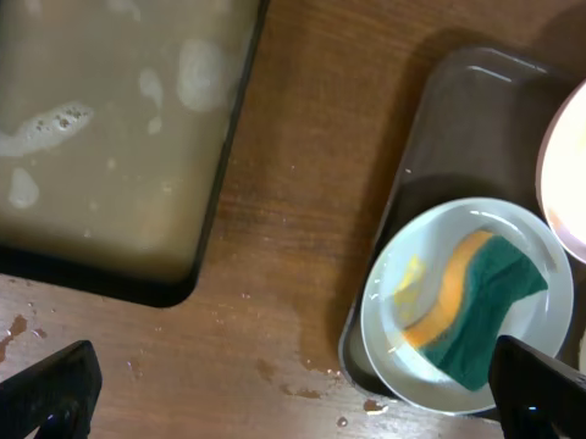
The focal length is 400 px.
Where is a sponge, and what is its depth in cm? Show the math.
Pixel: (493, 276)
Edge pixels: (437, 367), (515, 246)
Size in pixels = sqrt((515 - 437)^2 + (367 - 246)^2) = 144 px
Actual size ≈ 11.5 cm
Depth = focal length * actual size / size in pixels = 400 * 11.5 / 144 = 31.9 cm
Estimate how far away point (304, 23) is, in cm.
30.2
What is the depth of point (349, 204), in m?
0.325
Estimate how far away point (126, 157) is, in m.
0.295
